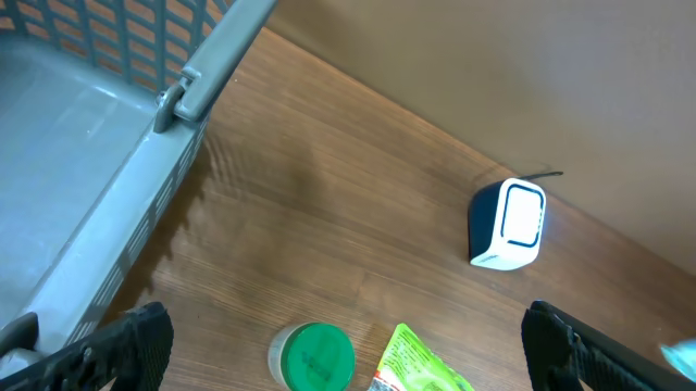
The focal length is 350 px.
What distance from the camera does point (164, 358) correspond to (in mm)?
93

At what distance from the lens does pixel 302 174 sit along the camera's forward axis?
46.7cm

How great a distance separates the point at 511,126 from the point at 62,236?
0.583 meters

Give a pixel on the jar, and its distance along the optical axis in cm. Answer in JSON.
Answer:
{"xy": [313, 356], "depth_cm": 31.9}

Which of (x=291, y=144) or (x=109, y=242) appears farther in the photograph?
(x=291, y=144)

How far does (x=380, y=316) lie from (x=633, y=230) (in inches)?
22.74

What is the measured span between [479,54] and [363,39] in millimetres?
156

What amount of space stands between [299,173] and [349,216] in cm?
8.8

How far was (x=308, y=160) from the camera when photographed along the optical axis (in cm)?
47.8

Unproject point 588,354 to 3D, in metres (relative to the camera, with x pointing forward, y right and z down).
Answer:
(0.070, 0.048, 0.032)

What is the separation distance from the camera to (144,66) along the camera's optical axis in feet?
1.194

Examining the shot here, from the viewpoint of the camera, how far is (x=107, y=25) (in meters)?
0.317

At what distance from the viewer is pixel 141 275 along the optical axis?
0.358 meters

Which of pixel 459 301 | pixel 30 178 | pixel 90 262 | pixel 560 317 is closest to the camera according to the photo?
pixel 560 317

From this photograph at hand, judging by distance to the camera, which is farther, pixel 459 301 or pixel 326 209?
pixel 459 301

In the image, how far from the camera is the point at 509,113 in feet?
1.721

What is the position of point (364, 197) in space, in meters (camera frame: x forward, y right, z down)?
(0.493, 0.023, 0.001)

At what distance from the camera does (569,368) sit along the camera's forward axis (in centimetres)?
7.6
